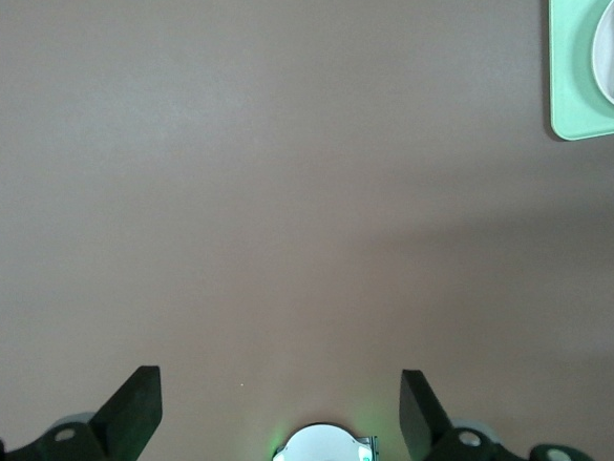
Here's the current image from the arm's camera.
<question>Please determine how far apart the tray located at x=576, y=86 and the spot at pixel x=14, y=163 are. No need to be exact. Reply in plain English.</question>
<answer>It comes to 88cm.</answer>
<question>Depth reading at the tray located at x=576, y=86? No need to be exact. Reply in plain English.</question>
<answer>Its depth is about 61cm.</answer>
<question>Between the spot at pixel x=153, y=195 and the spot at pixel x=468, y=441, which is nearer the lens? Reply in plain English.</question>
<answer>The closer one is the spot at pixel x=468, y=441.</answer>
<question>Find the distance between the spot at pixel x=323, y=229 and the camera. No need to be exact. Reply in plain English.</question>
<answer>The spot at pixel x=323, y=229 sits about 67cm away.</answer>
